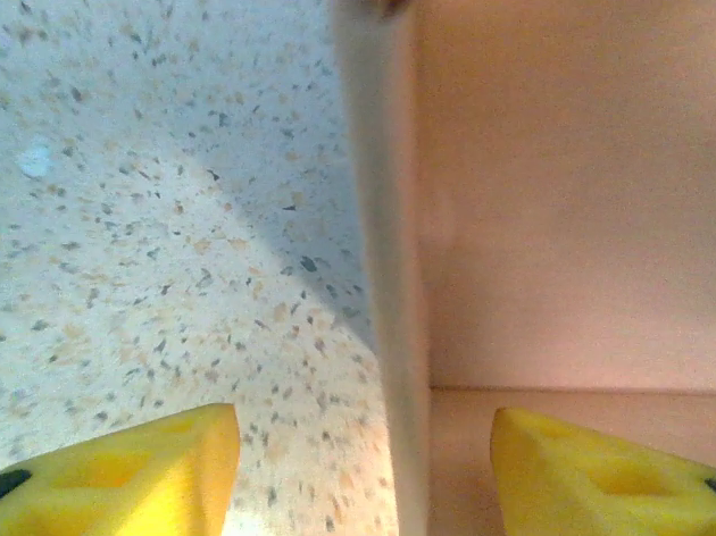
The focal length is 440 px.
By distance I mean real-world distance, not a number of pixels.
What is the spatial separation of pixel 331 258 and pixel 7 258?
0.08 meters

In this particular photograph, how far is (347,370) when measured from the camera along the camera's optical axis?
0.391 feet

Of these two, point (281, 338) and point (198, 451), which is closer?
point (198, 451)

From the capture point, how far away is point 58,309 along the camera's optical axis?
0.355 feet

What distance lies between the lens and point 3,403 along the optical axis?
10.5 centimetres

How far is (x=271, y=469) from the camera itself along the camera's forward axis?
114mm

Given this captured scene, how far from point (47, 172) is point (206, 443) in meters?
0.08

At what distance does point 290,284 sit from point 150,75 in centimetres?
6.6

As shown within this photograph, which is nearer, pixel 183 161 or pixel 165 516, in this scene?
pixel 165 516

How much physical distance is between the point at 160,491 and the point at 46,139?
0.10 meters

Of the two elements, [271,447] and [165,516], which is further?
[271,447]

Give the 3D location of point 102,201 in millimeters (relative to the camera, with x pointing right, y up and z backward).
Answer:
(-65, 17, -112)

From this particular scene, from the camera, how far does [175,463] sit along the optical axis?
0.07 m

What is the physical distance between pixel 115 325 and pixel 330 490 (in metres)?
0.07

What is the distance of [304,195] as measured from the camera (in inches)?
4.74

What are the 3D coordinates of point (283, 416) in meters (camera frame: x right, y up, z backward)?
(-0.019, -0.039, -0.116)

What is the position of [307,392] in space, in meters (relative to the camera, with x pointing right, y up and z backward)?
(-0.013, -0.033, -0.117)

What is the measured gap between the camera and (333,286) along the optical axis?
0.394 feet

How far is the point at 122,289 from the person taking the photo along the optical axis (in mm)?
111

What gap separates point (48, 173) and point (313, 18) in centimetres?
8.1

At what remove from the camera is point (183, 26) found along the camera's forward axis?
0.12 metres
